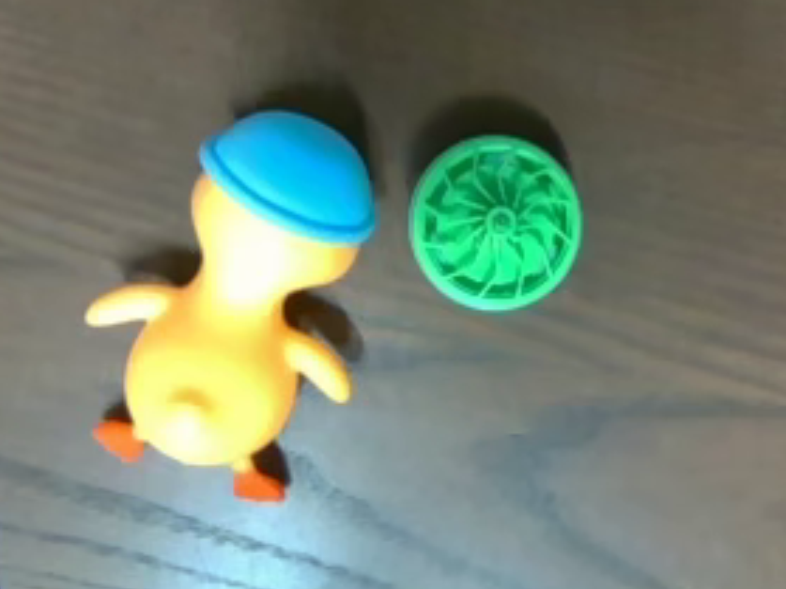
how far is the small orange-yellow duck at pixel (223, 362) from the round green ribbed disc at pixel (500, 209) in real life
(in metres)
0.090 metres
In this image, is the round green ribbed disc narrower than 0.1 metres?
yep
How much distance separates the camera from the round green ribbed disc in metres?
0.270 metres
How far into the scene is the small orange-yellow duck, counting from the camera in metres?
0.254 metres
